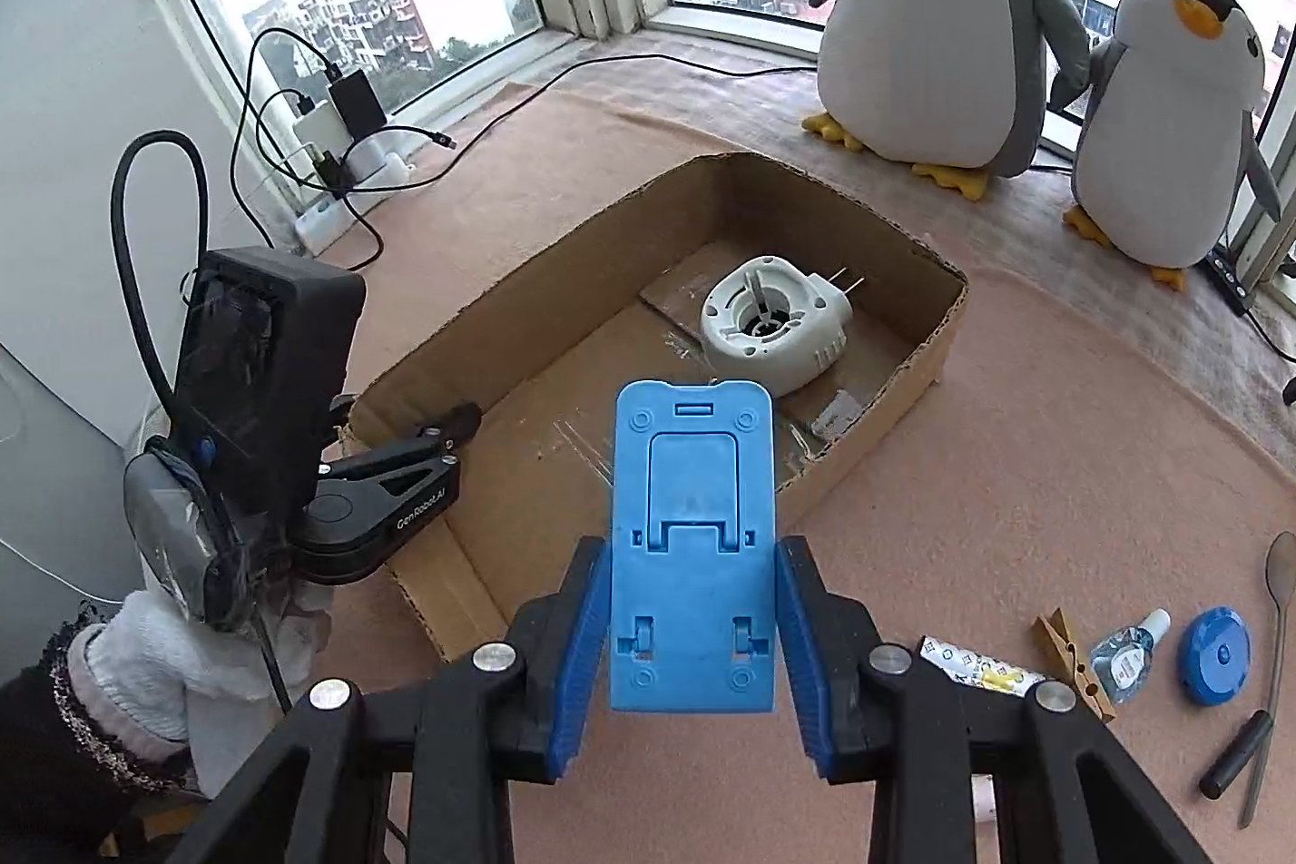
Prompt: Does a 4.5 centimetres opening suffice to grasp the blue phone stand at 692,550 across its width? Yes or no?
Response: yes

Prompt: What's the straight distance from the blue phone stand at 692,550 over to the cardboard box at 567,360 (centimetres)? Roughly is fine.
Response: around 21 centimetres

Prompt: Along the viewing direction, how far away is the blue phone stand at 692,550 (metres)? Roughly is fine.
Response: around 0.12 metres

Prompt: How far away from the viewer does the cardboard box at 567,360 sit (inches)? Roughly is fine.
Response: around 12 inches

